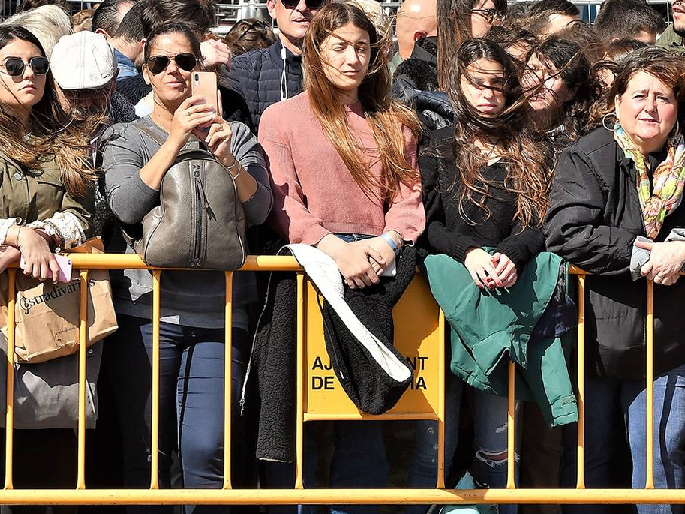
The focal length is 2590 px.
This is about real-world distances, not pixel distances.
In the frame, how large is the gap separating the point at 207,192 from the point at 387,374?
0.88 meters

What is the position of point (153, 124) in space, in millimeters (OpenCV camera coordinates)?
(-685, -481, 9376)

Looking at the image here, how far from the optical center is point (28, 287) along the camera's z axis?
898 centimetres

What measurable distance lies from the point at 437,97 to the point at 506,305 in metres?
1.52

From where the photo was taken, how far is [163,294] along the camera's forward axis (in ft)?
30.1

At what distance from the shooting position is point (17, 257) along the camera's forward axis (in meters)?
8.79

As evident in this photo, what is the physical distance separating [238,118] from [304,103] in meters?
0.75

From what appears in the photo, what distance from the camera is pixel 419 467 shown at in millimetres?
9648

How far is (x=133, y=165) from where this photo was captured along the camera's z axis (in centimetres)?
911

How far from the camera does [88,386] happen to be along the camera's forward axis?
9092 millimetres

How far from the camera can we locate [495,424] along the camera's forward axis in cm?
950

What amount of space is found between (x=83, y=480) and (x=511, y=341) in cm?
157

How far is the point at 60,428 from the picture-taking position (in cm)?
921

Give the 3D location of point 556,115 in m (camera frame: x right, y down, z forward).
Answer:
(0.85, -0.56, 10.24)

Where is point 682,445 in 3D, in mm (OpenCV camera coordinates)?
(1247, 691, 9498)

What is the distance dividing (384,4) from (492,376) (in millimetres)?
8450

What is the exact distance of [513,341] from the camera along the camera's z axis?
907 cm

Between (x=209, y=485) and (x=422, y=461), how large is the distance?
34.1 inches
